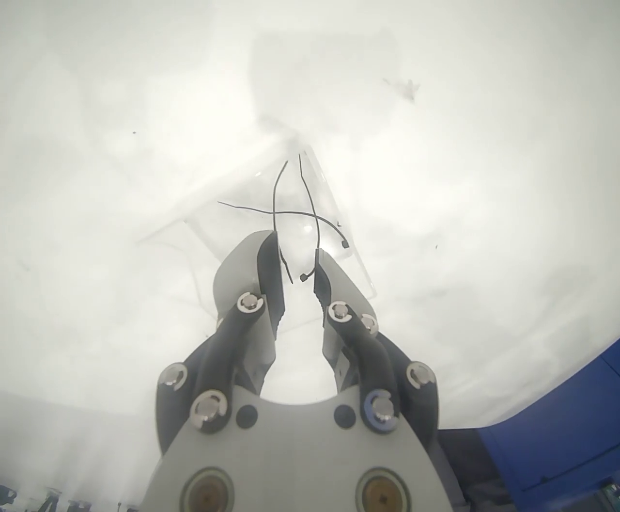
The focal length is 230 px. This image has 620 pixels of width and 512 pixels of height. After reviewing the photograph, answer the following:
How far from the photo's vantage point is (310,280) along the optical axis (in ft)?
0.603

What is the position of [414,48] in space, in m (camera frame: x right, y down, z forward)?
(0.055, -0.101, 0.106)

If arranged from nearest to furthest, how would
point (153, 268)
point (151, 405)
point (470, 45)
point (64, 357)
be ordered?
1. point (470, 45)
2. point (153, 268)
3. point (64, 357)
4. point (151, 405)

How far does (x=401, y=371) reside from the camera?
0.073 metres

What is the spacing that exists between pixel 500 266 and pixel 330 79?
0.646 ft

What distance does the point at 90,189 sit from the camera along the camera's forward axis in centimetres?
13.4

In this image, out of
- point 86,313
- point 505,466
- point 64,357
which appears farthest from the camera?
point 505,466

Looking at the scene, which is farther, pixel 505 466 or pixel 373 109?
pixel 505 466

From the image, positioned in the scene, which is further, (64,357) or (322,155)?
(64,357)

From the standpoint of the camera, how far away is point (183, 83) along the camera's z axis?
0.109 metres

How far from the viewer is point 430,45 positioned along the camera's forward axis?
10.5cm

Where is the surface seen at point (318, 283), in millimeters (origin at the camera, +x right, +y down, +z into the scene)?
(9, 14, 119)

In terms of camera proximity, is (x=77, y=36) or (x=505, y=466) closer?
(x=77, y=36)

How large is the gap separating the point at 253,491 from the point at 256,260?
0.252 ft

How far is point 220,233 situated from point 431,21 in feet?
0.528

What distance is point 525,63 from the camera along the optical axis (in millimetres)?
109

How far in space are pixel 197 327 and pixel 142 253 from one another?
82 mm

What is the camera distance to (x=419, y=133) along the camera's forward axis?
0.422 ft

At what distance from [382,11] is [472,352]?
0.322 meters

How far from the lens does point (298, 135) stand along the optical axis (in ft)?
0.413

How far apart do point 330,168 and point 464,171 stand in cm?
8.6

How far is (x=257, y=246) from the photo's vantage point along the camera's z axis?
112mm

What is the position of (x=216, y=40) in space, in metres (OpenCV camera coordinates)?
(-0.039, -0.099, 0.101)
